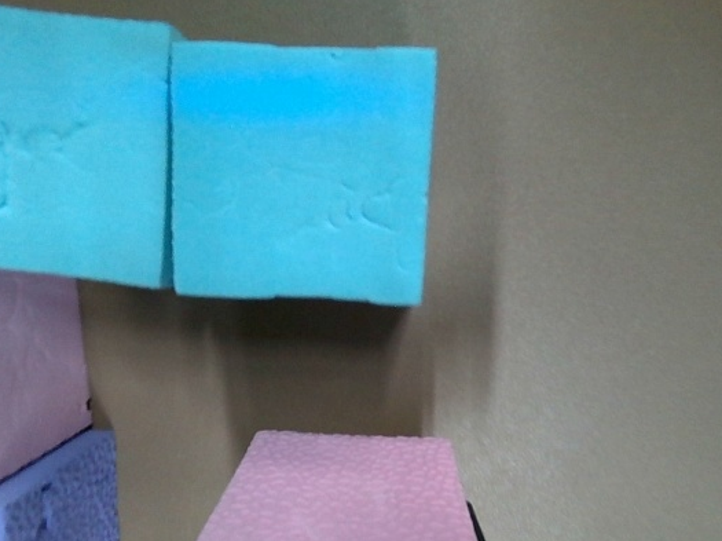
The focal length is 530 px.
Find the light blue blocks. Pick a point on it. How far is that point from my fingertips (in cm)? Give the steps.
Where the fingertips would meet: at (347, 523), depth ≈ 16.4 cm
Light blue blocks: at (296, 168), depth ≈ 12.5 cm
Forward = object depth - fingertip depth = 12.5 - 16.4 = -3.9 cm
Right of the fingertips ≈ -0.9 cm
Down from the fingertips ≈ -9.8 cm
Distance = sqrt(forward^2 + right^2 + down^2) = sqrt((-3.9)^2 + (-0.9)^2 + (-9.8)^2) = 10.6 cm
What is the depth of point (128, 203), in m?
0.127
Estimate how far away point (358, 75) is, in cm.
12.1
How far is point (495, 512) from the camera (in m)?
0.201
